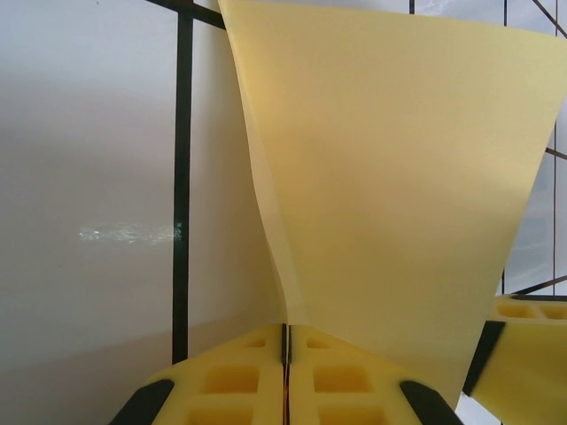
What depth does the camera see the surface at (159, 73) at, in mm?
83 mm
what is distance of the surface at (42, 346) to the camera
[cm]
6.9 cm
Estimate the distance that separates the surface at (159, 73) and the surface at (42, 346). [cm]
6.4 cm
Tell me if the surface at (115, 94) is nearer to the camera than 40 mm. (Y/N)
N
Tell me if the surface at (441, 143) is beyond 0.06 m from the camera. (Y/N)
Y
